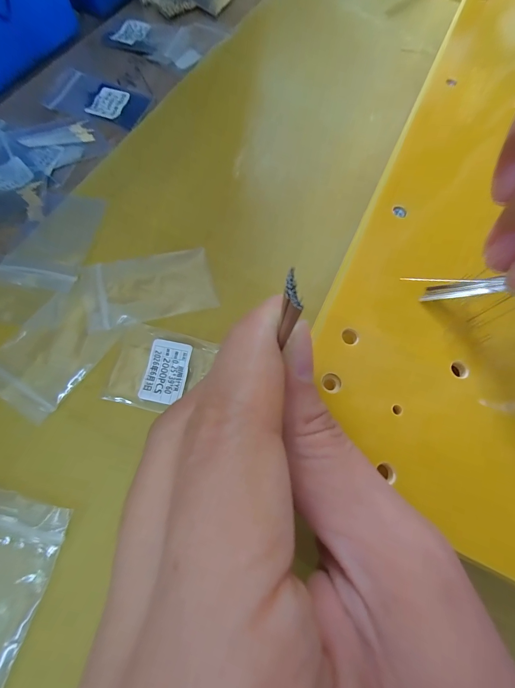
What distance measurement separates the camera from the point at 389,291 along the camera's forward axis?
10.7cm

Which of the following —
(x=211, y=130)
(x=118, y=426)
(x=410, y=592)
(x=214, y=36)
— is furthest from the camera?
(x=214, y=36)

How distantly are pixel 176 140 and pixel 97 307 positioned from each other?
124 mm

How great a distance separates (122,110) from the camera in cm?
21.0

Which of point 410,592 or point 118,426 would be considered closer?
point 410,592

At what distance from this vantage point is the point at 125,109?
21.1cm

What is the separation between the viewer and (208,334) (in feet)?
0.509

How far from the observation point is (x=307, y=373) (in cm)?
7.1

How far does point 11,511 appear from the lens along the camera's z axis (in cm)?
12.3

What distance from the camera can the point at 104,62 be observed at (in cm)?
22.5

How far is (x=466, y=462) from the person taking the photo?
88mm

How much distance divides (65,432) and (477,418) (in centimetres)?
16.2

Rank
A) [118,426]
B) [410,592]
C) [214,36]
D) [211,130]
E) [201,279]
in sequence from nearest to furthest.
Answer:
[410,592] → [118,426] → [201,279] → [211,130] → [214,36]

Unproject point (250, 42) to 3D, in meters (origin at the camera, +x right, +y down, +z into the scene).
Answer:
(-0.005, -0.225, 0.226)

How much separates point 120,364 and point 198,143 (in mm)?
152

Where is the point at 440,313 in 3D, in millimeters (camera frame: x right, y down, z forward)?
(64, -11, 105)

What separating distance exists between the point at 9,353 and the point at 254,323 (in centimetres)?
14.3

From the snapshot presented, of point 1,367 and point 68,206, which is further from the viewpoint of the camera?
point 68,206

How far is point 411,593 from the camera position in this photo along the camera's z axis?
0.049 m

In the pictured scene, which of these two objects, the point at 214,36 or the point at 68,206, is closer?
the point at 68,206

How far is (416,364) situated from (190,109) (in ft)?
0.714

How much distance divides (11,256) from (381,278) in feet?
0.600

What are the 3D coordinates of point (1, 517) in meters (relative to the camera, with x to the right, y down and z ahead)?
(-0.103, 0.070, 0.122)
